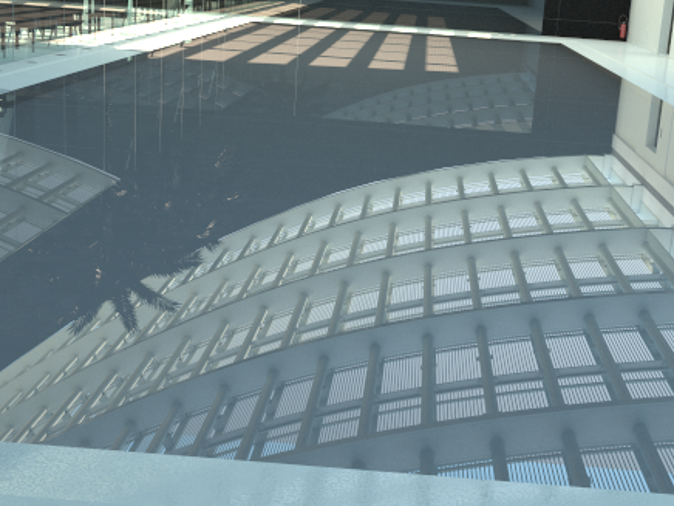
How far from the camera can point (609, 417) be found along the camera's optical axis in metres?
5.51

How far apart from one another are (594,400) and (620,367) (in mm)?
581

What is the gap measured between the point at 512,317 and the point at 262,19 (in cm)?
3364

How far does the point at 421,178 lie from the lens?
38.4ft

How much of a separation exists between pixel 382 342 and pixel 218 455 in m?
1.78

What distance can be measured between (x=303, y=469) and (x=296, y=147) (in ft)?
28.3

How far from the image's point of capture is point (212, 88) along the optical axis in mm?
18427

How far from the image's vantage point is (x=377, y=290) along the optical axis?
24.6ft

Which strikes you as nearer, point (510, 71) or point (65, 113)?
point (65, 113)

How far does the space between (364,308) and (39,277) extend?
1.75 meters

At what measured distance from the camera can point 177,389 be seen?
18.1 ft

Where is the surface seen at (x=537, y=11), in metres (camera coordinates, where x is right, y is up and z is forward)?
(5.79, 6.87, 39.97)

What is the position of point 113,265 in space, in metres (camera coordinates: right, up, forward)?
(-1.26, -0.08, 7.69)

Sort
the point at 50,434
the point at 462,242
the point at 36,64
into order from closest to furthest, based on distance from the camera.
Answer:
the point at 50,434
the point at 462,242
the point at 36,64

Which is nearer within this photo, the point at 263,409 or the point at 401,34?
the point at 263,409

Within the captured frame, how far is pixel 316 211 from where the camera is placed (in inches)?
386

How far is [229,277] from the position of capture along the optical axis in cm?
757

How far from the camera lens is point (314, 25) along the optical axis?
38867 mm

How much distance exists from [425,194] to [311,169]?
4.36ft

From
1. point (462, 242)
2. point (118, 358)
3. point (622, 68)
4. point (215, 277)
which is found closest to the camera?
point (118, 358)

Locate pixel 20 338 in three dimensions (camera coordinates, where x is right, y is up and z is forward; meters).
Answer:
(-1.43, -0.39, 6.12)

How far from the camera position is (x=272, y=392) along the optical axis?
5.56 meters
